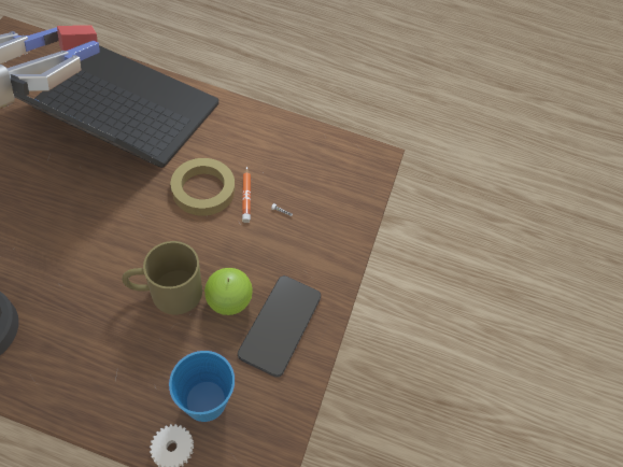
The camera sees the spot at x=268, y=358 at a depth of 0.837 m.
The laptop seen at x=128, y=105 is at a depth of 1.072 m.
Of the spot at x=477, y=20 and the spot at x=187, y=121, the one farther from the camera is the spot at x=477, y=20.
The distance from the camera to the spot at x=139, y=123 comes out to 1.052 m.
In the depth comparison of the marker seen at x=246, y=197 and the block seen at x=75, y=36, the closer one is the block.
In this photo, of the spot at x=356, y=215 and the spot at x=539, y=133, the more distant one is the spot at x=539, y=133.
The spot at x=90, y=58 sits 1.131 m from the camera.
